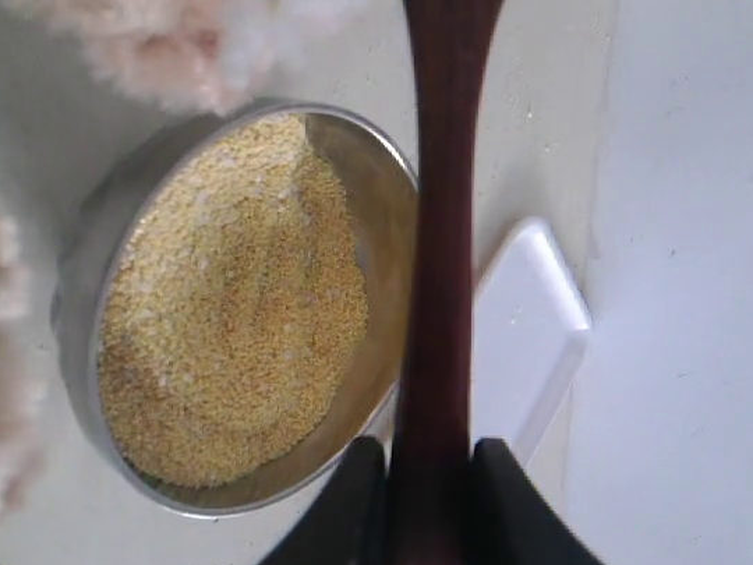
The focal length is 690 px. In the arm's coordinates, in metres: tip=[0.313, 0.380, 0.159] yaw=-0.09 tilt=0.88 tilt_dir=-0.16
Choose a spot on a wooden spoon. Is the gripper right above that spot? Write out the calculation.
Wooden spoon: at (441, 265)
Spot straight below the gripper: (80, 300)
Error right in the picture ~ 0.002 m
Error up in the picture ~ 0.041 m
Picture right, in the arm's axes = (cos(yaw), sin(yaw)) = (cos(-0.09), sin(-0.09)) = (0.996, -0.090)
Picture up, in the arm's axes = (-sin(yaw), cos(yaw)) = (0.090, 0.996)
Move = error right * picture right + error up * picture up = 0.002 * (0.996, -0.090) + 0.041 * (0.090, 0.996) = (0.006, 0.041) m
Target = tip + move = (0.313, 0.380) + (0.006, 0.041) = (0.319, 0.421) m
Distance to move = sqrt(0.006**2 + 0.041**2) = 0.041 m
Lined up (within 0.02 m)? 0.041 >= 0.02, so no
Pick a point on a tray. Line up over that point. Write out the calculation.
Tray: at (529, 328)
Spot straight below the gripper: (80, 300)
Error right in the picture ~ 0.323 m
Error up in the picture ~ -0.135 m
Picture right, in the arm's axes = (cos(yaw), sin(yaw)) = (cos(-0.09), sin(-0.09)) = (0.996, -0.090)
Picture up, in the arm's axes = (-sin(yaw), cos(yaw)) = (0.090, 0.996)
Move = error right * picture right + error up * picture up = 0.323 * (0.996, -0.090) + (-0.135) * (0.090, 0.996) = (0.310, -0.164) m
Target = tip + move = (0.313, 0.380) + (0.310, -0.164) = (0.623, 0.216) m
Distance to move = sqrt(0.310**2 + (-0.164)**2) = 0.351 m
Lined up before the move (within 0.02 m)? 0.351 >= 0.02, so no
